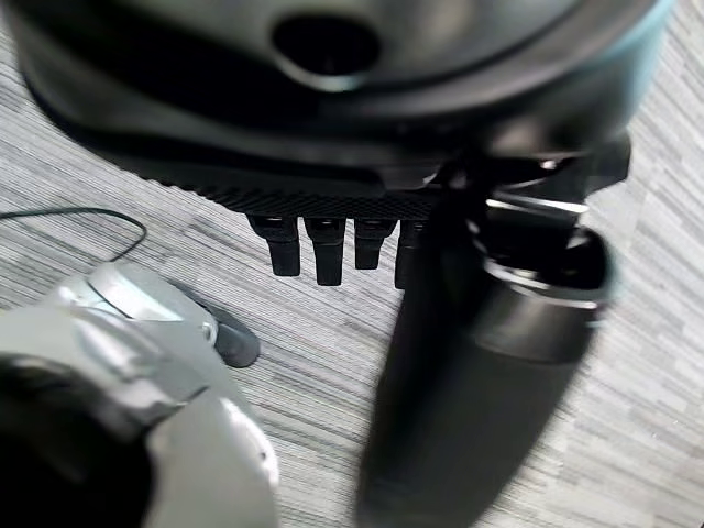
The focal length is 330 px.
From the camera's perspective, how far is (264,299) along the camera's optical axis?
0.575 m

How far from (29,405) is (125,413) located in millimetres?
32

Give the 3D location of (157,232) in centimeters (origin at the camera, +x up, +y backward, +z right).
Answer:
(7.0, -52.2, -32.8)

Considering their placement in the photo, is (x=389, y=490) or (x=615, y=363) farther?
(x=615, y=363)

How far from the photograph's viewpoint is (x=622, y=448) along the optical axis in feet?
2.880

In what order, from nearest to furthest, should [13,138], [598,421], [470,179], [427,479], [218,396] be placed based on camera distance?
[470,179] < [427,479] < [218,396] < [13,138] < [598,421]

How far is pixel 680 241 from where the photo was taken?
0.892 meters

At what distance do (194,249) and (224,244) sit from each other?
0.046m

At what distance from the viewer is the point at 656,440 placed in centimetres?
92.2

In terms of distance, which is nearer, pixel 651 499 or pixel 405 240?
pixel 405 240

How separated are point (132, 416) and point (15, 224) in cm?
53.5

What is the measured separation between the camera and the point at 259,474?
192 mm

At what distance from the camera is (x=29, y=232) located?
47.4 cm

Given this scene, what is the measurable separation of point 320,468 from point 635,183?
0.974 meters

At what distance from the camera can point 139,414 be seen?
0.144 metres

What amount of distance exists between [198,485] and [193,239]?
46.7 cm

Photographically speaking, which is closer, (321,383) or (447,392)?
(447,392)

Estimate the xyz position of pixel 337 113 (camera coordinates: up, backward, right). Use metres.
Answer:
(0.024, -0.049, -0.004)

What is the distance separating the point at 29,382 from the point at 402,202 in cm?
15.3

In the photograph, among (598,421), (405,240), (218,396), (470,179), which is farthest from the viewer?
(598,421)

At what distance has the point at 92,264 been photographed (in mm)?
499

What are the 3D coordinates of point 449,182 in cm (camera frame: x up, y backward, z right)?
(1.8, -6.4, 1.6)

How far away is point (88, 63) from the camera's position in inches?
1.62
